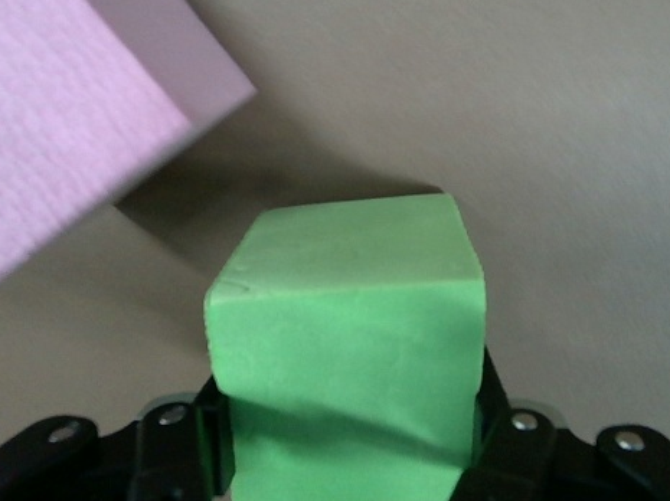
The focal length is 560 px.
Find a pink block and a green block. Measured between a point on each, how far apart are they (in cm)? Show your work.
Pink block: at (77, 72), depth: about 10.1 cm
Green block: at (345, 307), depth: about 11.3 cm
Difference across the image: about 6.6 cm
Depth difference = 11.3 - 10.1 = 1.2 cm
Straight-line distance = sqrt(difference across the image^2 + depth difference^2) = sqrt(6.6^2 + 1.2^2) = 6.7 cm
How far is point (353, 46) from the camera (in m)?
0.163
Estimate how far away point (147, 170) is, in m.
0.113
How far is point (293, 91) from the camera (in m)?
0.165
